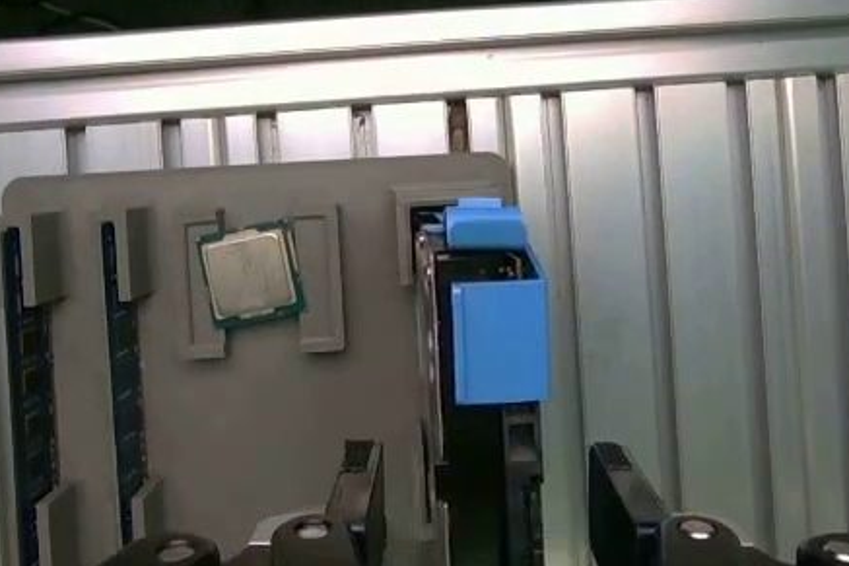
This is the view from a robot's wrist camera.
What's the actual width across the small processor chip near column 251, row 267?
3.5 centimeters

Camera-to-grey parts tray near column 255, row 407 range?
31.2 centimeters

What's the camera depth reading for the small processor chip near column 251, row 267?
29.9 centimeters

